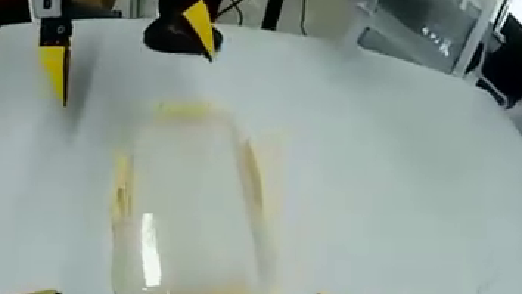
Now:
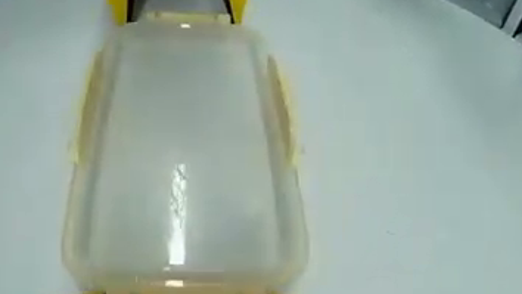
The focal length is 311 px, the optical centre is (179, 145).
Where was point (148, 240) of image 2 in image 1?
[166, 271]
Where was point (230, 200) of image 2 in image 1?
[219, 242]
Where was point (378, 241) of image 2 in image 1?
[326, 264]
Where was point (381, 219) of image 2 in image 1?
[327, 249]
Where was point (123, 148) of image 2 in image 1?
[140, 208]
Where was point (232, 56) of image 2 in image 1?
[213, 136]
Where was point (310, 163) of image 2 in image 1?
[273, 214]
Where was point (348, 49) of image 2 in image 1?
[303, 122]
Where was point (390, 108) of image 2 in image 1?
[335, 167]
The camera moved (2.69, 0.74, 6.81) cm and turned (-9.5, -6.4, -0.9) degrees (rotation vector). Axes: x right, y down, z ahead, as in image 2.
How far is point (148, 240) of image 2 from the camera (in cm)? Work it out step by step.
Same point in image 1: (166, 271)
Lens distortion: too large to triangulate
Estimated depth ≈ 13.8 cm
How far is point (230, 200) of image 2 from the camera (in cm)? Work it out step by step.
Same point in image 1: (219, 242)
Lens distortion: small
With the camera's turn undone = (219, 242) rotated by (9.5, 6.4, 0.9) degrees = (252, 190)
Shift in x = 252 − 230 = 22 px
Pixels from centre = 252 − 179 = 73 px
Depth = (focal length × move right − pixels from centre × move ahead) / shift = (311 × 2.69 − 73 × 6.81) / 22 = (836.59 − 497.13) / 22 = 339.46 / 22 = 15.4 cm
